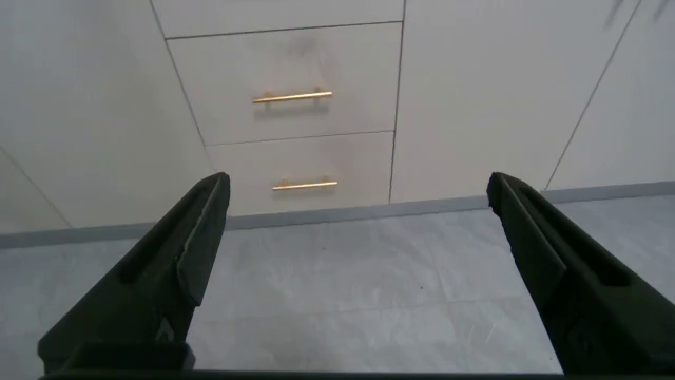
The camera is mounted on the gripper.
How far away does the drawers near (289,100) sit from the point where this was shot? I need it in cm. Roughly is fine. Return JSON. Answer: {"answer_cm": 72}
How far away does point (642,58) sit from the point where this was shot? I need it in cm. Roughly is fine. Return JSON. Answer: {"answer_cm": 71}
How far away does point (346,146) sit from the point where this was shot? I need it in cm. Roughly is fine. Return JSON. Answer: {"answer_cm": 82}
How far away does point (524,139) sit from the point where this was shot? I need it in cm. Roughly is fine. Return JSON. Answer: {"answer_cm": 85}
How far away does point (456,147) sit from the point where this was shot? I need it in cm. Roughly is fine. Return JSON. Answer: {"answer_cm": 85}
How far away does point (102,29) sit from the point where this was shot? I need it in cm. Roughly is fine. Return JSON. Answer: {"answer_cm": 59}
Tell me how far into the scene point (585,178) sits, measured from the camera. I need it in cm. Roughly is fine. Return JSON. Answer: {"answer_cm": 95}
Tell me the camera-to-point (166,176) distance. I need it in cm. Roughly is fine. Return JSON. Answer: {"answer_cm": 83}
